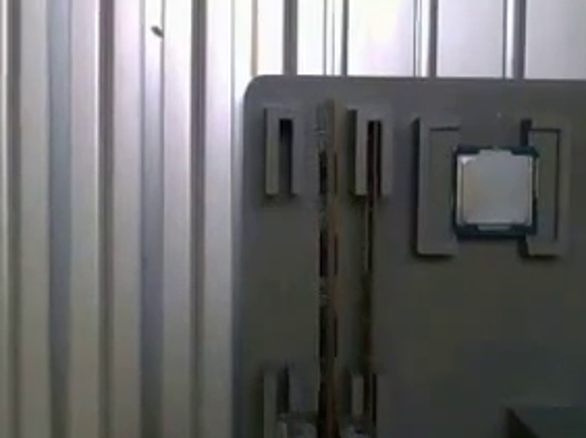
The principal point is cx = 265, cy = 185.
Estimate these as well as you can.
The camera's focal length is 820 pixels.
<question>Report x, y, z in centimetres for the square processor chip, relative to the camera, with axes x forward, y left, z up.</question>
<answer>34.2, -9.6, -0.2</answer>
